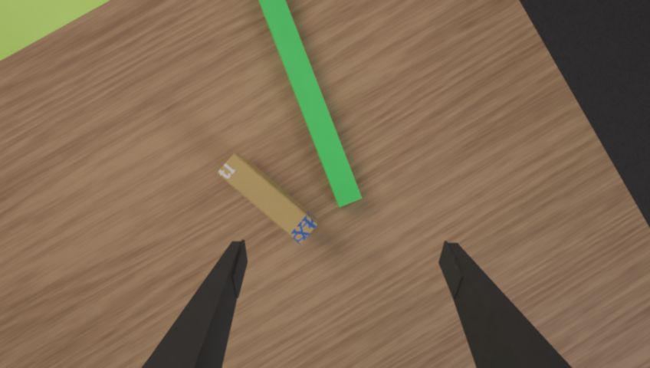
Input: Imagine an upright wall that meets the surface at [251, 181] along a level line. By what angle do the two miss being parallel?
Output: approx. 90°
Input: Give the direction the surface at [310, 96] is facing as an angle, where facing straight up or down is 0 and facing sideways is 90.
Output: approx. 0°
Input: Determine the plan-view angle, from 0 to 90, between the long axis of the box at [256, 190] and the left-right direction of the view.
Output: approx. 41°
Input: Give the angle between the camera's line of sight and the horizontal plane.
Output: approx. 88°
